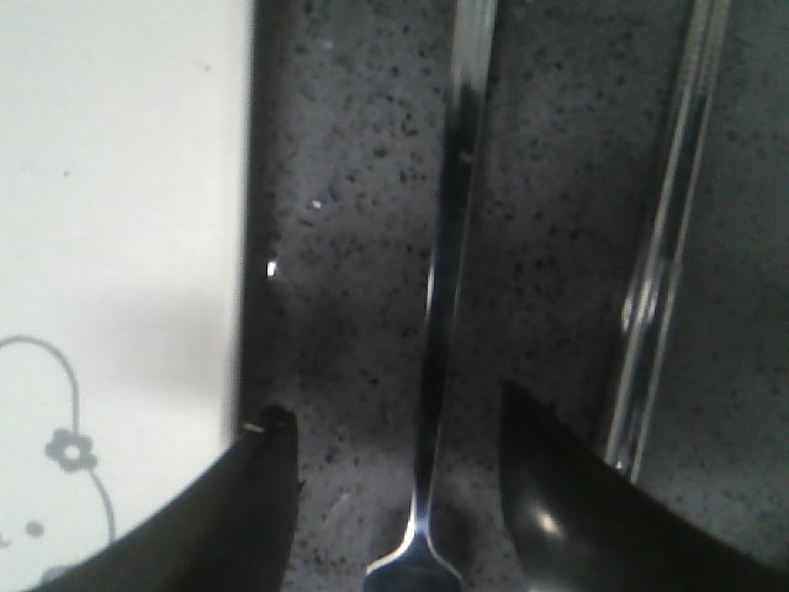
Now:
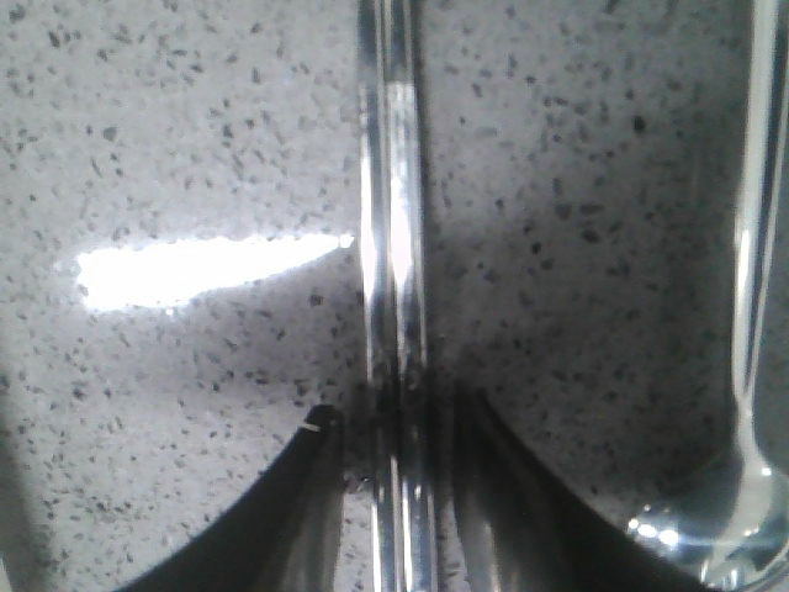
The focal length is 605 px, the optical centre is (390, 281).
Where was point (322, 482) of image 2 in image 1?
on the gripper
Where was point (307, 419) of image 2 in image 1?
on the gripper
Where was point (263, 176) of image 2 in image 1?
[534, 305]
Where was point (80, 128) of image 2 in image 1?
[400, 248]
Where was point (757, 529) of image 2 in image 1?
out of view
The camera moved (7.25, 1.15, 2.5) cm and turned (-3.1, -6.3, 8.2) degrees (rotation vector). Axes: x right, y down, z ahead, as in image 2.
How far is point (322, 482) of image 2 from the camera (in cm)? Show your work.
In image 1: it moves with the camera, so can't triangulate
Estimated depth: about 8.8 cm
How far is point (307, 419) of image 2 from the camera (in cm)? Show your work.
In image 1: it moves with the camera, so can't triangulate
Estimated depth: about 10.4 cm
